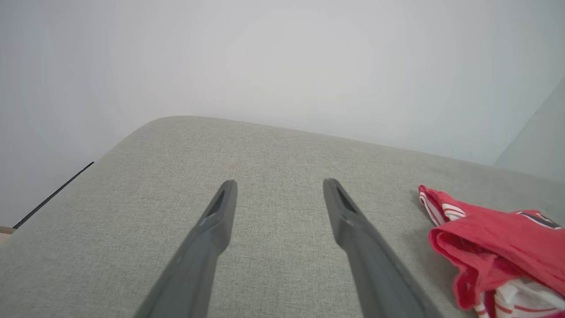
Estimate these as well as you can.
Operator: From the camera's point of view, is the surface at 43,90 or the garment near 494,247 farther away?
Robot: the surface at 43,90
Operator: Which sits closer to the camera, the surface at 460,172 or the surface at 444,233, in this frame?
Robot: the surface at 444,233
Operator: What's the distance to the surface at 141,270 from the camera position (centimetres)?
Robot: around 18.6 cm
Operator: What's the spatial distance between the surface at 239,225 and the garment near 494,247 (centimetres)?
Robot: around 24.6 cm
